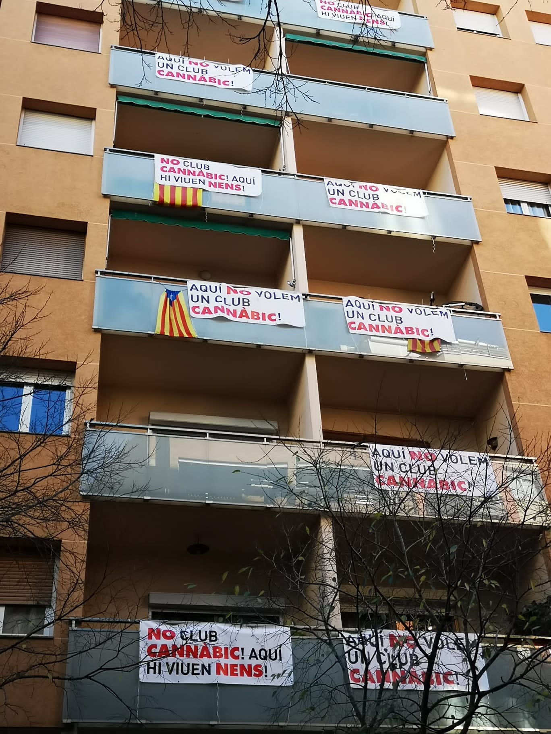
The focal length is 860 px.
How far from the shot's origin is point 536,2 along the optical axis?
23.8 meters

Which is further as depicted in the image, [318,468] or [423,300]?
[423,300]

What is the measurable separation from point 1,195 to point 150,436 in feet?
18.8

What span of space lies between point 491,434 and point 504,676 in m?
5.22

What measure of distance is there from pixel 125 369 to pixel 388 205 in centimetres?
663

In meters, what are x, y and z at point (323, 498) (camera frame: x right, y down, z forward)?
(0.71, 1.94, 12.67)

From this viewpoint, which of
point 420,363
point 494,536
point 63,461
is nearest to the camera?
point 494,536

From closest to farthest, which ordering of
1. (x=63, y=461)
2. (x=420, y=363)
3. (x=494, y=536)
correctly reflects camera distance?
(x=494, y=536)
(x=63, y=461)
(x=420, y=363)

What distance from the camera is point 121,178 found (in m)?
16.9

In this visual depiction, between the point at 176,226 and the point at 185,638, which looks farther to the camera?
the point at 176,226

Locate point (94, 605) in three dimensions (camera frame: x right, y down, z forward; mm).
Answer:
(-2820, 3709, 13344)

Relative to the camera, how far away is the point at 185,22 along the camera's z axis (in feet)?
65.8

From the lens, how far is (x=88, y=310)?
15086mm

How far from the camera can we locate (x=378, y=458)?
14.2 metres

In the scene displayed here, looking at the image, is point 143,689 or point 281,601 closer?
point 143,689

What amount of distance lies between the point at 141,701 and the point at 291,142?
1219 cm

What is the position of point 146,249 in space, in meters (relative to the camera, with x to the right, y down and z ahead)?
(-2.64, -2.42, 17.62)

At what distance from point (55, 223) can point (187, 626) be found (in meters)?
8.20

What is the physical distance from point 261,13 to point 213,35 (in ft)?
4.11

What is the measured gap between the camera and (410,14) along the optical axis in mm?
21703

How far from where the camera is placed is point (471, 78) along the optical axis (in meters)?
21.3

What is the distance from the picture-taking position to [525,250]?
1830cm

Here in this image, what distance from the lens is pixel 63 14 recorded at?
1930 cm
